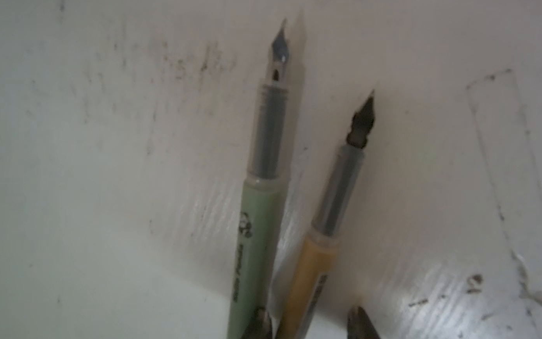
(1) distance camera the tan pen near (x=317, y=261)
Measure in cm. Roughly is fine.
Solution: 8 centimeters
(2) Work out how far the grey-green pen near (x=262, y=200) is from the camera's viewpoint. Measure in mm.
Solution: 86 millimeters
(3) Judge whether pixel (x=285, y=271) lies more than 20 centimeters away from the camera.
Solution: No
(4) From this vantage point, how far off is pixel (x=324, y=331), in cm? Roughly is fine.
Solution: 10 centimeters
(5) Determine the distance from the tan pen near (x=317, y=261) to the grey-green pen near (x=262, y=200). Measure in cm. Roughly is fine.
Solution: 3 centimeters
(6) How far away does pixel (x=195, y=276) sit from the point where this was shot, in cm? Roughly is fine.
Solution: 11 centimeters
